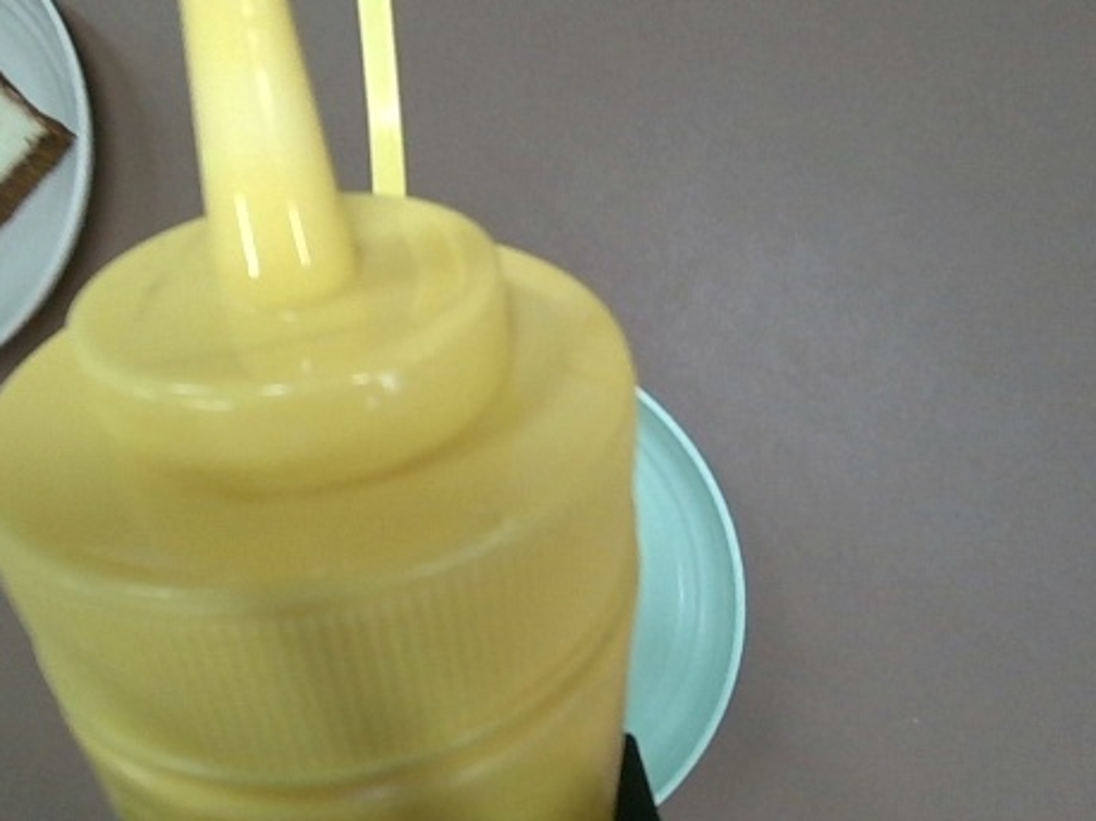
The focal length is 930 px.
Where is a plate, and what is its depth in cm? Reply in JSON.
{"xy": [691, 619], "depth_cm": 33.6}
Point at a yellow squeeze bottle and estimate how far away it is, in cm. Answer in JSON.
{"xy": [302, 511], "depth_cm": 6.5}
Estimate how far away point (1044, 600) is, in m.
0.331
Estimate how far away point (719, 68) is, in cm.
34.3
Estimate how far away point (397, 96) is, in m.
0.361
